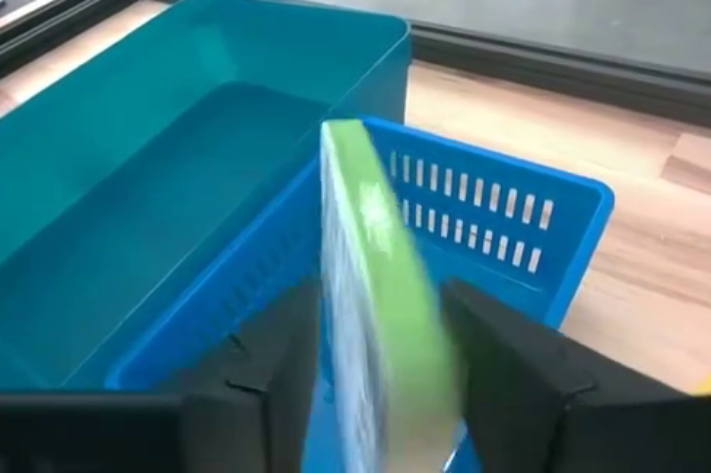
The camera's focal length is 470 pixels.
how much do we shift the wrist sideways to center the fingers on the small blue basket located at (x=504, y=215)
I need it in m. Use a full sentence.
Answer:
The arm's lateral step to align the jaws with the small blue basket located at (x=504, y=215) is 0.060 m to the right.
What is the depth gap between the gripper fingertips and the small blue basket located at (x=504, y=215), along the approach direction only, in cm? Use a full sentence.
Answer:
For the fingertips to be even with the small blue basket located at (x=504, y=215), the arm must advance 9.0 cm.
